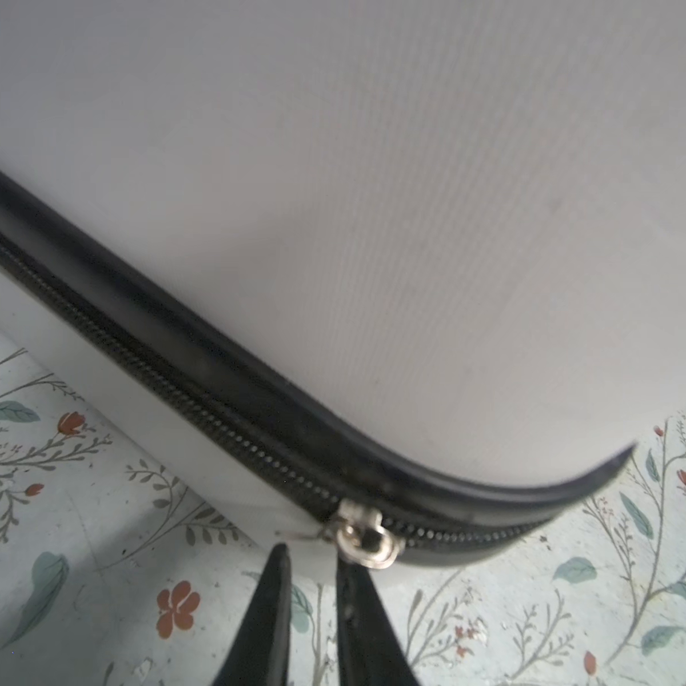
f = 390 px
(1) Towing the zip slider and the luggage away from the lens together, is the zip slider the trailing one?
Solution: No.
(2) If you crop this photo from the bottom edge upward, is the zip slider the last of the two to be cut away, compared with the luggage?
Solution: No.
